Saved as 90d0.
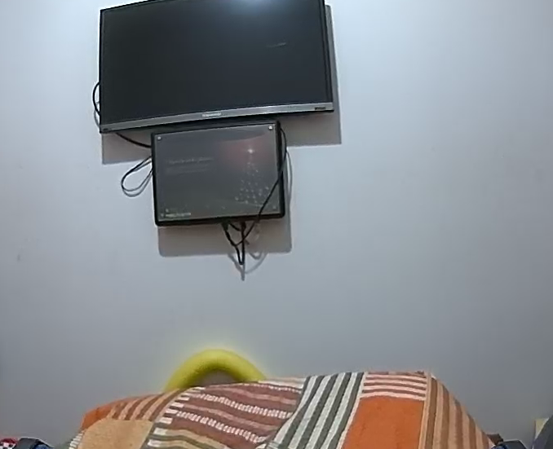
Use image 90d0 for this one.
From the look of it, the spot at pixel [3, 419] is 156 cm from the camera.
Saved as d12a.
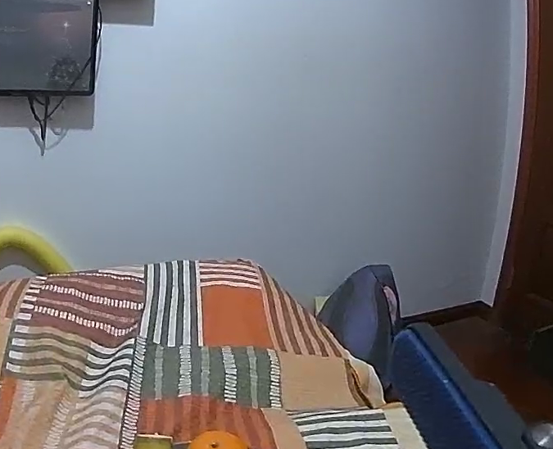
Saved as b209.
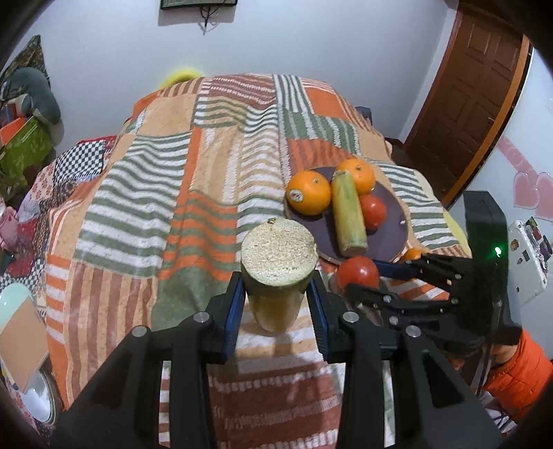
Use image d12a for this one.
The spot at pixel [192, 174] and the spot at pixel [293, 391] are 99 cm apart.
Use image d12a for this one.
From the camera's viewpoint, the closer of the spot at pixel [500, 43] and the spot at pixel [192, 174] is the spot at pixel [192, 174].
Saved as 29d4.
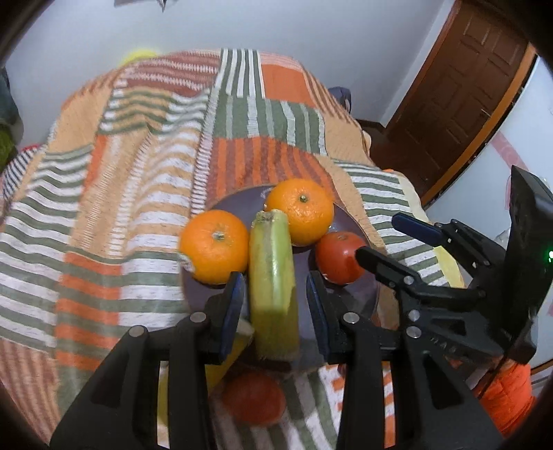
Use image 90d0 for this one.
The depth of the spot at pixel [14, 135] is 157 cm.
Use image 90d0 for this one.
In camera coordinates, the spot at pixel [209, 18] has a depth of 147 cm.
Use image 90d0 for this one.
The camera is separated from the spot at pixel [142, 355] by 154 cm.
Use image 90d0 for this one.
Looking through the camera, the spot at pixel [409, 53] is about 151 cm away.
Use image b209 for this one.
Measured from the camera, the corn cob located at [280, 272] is 9 cm away.
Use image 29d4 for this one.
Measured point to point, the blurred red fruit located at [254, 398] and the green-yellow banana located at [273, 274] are 9 cm apart.
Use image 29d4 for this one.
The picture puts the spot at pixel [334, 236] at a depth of 19 cm.
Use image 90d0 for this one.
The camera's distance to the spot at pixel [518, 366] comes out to 148 cm.
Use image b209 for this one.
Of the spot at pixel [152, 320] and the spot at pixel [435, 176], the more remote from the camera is the spot at pixel [435, 176].
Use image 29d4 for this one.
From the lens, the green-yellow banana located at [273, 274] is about 15 cm away.
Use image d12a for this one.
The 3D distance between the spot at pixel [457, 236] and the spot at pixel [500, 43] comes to 90 cm.
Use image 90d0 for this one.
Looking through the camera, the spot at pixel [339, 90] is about 152 cm away.
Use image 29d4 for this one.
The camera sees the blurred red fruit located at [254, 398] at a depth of 10 cm.
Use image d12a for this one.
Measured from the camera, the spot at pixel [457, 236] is 221 cm away.
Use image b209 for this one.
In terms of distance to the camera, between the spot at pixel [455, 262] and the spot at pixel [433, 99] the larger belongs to the spot at pixel [433, 99].
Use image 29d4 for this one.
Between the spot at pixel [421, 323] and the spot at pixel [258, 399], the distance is 11 cm.
